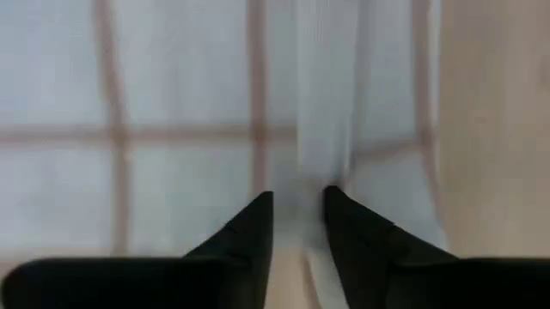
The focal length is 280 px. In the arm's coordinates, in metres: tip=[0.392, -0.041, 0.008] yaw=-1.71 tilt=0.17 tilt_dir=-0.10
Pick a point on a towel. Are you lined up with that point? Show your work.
Towel: at (300, 185)
Where the gripper would land: (300, 195)
Error right in the picture ~ -0.001 m
Error up in the picture ~ 0.005 m
Picture right, in the arm's axes = (cos(yaw), sin(yaw)) = (cos(-1.71), sin(-1.71)) = (-0.139, -0.990)
Picture up, in the arm's axes = (-sin(yaw), cos(yaw)) = (0.990, -0.139)
Move = error right * picture right + error up * picture up = -0.001 * (-0.139, -0.990) + 0.005 * (0.990, -0.139) = (0.005, 0.000) m
Goal = tip + move = (0.392, -0.041) + (0.005, 0.000) = (0.397, -0.041) m
Length of the move = sqrt(0.005**2 + 0.000**2) = 0.005 m
Lined up (within 0.02 m)? 0.005 < 0.02, so yes
